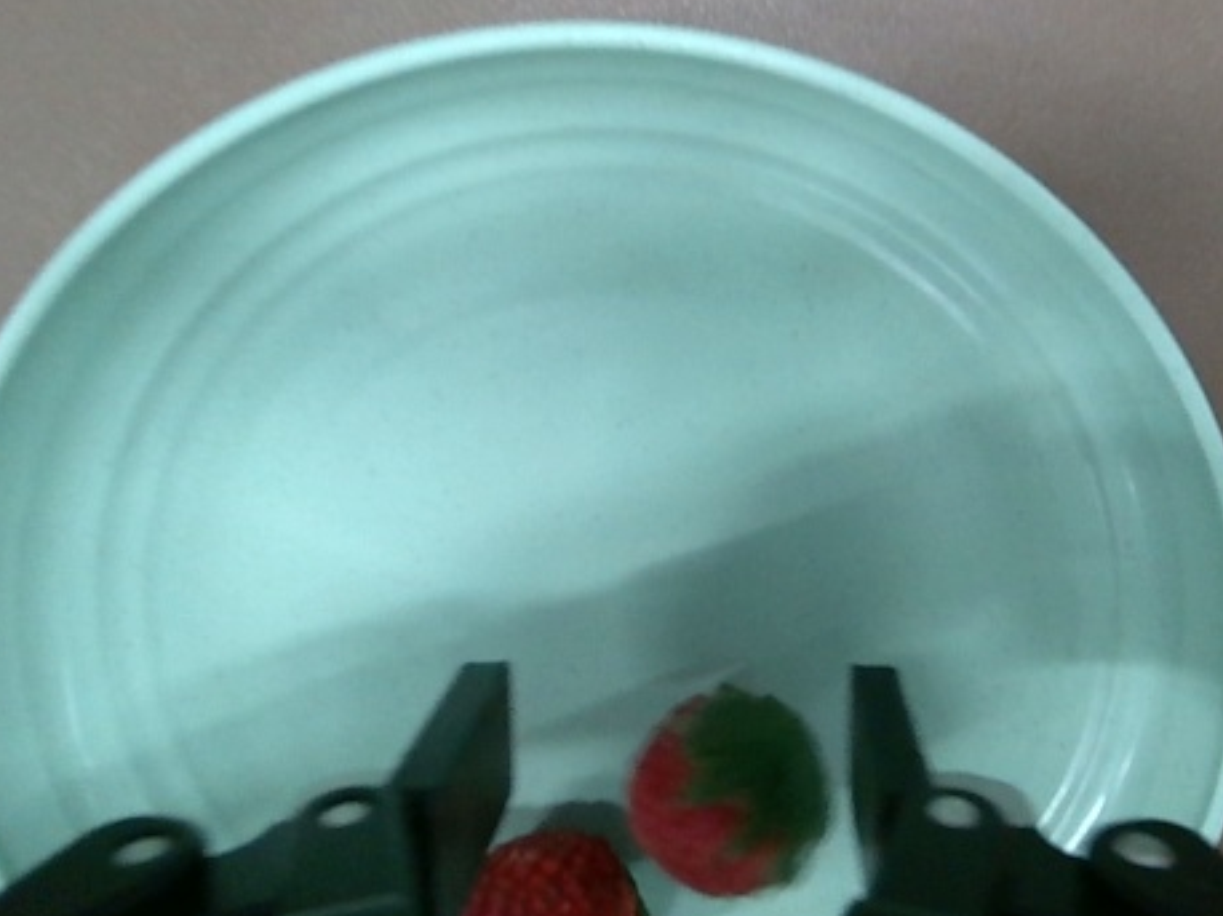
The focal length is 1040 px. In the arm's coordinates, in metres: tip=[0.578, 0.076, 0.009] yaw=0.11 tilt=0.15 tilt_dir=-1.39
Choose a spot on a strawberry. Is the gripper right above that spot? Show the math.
Strawberry: at (724, 789)
Going straight down, the gripper lands at: (677, 718)
Offset right in the image: about 0.008 m
Offset up in the image: about -0.003 m
Image right, in the arm's axes = (cos(yaw), sin(yaw)) = (cos(0.11), sin(0.11)) = (0.994, 0.110)
Image up, in the arm's axes = (-sin(yaw), cos(yaw)) = (-0.110, 0.994)
Move = offset right * image right + offset up * image up = 0.008 * (0.994, 0.110) + (-0.003) * (-0.110, 0.994) = (0.008, -0.002) m
Target = tip + move = (0.578, 0.076) + (0.008, -0.002) = (0.586, 0.074) m
Distance to move = sqrt(0.008^2 + (-0.002)^2) = 0.008 m
Lined up (within 0.02 m)? 0.008 < 0.02, so yes
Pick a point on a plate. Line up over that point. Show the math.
Plate: at (647, 367)
Going straight down, the gripper lands at: (677, 718)
Offset right in the image: about -0.003 m
Offset up in the image: about 0.054 m
Image right, in the arm's axes = (cos(yaw), sin(yaw)) = (cos(0.11), sin(0.11)) = (0.994, 0.110)
Image up, in the arm's axes = (-sin(yaw), cos(yaw)) = (-0.110, 0.994)
Move = offset right * image right + offset up * image up = -0.003 * (0.994, 0.110) + 0.054 * (-0.110, 0.994) = (-0.009, 0.053) m
Target = tip + move = (0.578, 0.076) + (-0.009, 0.053) = (0.569, 0.129) m
Distance to move = sqrt((-0.009)^2 + 0.053^2) = 0.054 m
Already lined up (within 0.02 m)? 0.054 >= 0.02, so no
